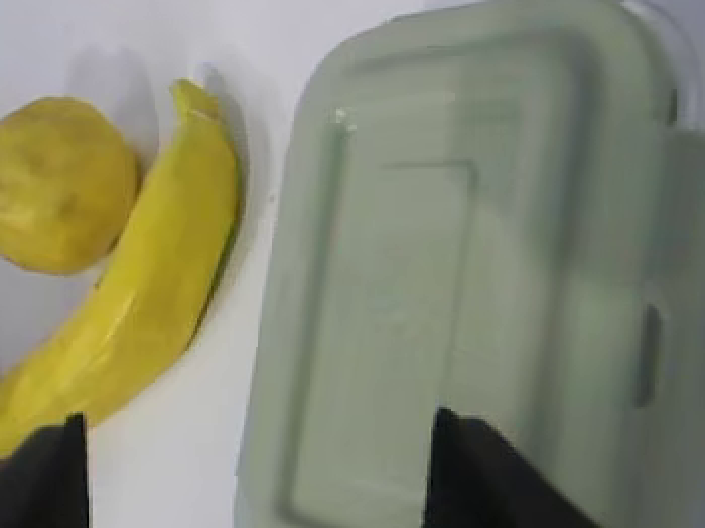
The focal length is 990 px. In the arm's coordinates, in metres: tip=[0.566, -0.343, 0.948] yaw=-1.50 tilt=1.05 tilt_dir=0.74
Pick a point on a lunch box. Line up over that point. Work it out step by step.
Lunch box: pixel (478, 337)
Spot straight below the gripper: (626, 521)
Offset right in the picture ≈ -0.018 m
Offset up in the picture ≈ 0.035 m
Picture right, in the arm's axes = (cos(yaw), sin(yaw)) = (cos(-1.50), sin(-1.50)) = (0.071, -0.997)
Picture up, in the arm's axes = (-sin(yaw), cos(yaw)) = (0.997, 0.071)
Move = offset right × picture right + offset up × picture up = -0.018 × (0.071, -0.997) + 0.035 × (0.997, 0.071) = (0.034, 0.020) m
Target = tip + move = (0.566, -0.343) + (0.034, 0.020) = (0.600, -0.323) m
Distance to move = √(0.034² + 0.020²) = 0.039 m
Lined up before the move (within 0.02 m)? 0.039 ≥ 0.02, so no
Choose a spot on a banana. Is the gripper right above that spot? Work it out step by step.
Banana: pixel (127, 299)
Spot straight below the gripper: (626, 521)
Offset right in the picture ≈ -0.180 m
Offset up in the picture ≈ 0.088 m
Picture right, in the arm's axes = (cos(yaw), sin(yaw)) = (cos(-1.50), sin(-1.50)) = (0.071, -0.997)
Picture up, in the arm's axes = (-sin(yaw), cos(yaw)) = (0.997, 0.071)
Move = offset right × picture right + offset up × picture up = -0.180 × (0.071, -0.997) + 0.088 × (0.997, 0.071) = (0.075, 0.186) m
Target = tip + move = (0.566, -0.343) + (0.075, 0.186) = (0.641, -0.157) m
Distance to move = √(0.075² + 0.186²) = 0.201 m
Lined up (within 0.02 m)? 0.201 ≥ 0.02, so no
